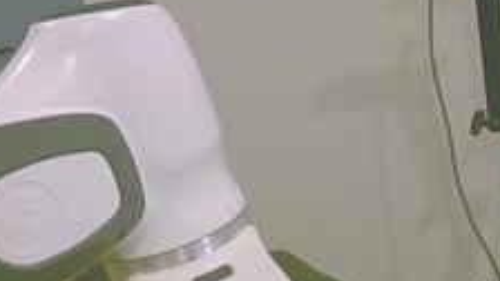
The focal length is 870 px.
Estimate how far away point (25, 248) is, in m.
0.403
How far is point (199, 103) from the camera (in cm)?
45.4
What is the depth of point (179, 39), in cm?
45.3
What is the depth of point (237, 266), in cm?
44.8
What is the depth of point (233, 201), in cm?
46.8
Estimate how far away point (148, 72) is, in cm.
43.5
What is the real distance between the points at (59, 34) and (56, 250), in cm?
10.7
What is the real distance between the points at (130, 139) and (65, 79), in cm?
4.3
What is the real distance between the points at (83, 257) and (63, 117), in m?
0.068
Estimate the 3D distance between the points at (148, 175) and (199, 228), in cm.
4.0
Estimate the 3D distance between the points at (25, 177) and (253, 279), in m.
0.124
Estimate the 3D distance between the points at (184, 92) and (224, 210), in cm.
6.6
